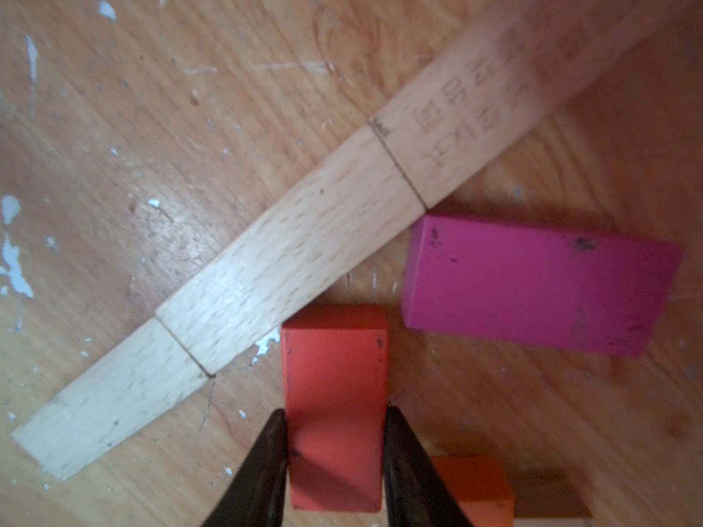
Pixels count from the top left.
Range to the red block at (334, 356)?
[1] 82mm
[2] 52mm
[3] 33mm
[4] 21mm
1
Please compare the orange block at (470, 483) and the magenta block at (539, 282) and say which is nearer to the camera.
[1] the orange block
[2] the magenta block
2
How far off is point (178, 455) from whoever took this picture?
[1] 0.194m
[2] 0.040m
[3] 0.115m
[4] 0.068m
3
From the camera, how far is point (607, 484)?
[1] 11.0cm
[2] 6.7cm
1
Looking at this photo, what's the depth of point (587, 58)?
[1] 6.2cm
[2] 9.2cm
1
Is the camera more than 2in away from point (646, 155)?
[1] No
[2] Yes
2
